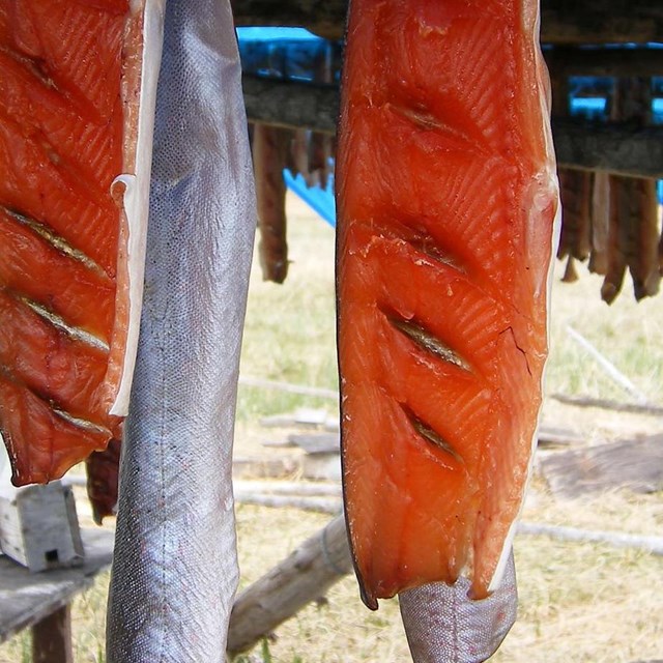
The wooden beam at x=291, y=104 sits 3.17 meters from the camera.
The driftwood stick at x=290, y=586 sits 4.08 meters from the camera.
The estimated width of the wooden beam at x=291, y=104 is 0.09 meters.
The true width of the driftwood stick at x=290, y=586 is 0.12 meters.
